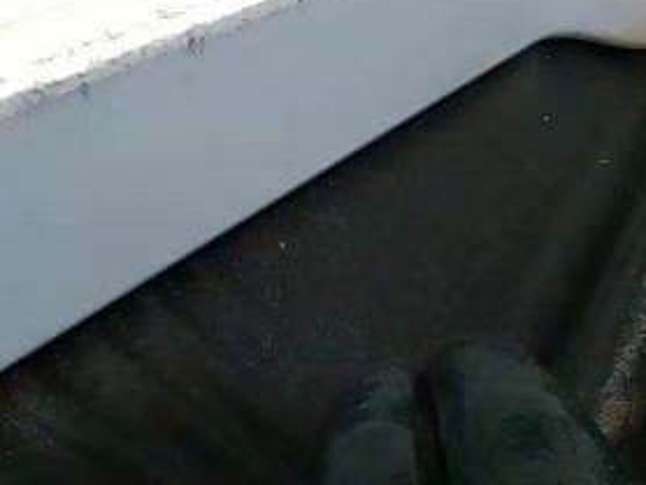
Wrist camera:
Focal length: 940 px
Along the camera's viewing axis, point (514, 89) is 17.0 centimetres out.
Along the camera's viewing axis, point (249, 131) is 11.0 centimetres out.
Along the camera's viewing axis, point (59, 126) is 8.4 centimetres out.
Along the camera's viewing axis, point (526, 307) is 12.4 centimetres out.
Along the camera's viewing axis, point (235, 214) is 11.8 centimetres out.
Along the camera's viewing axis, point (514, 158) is 15.1 centimetres out.
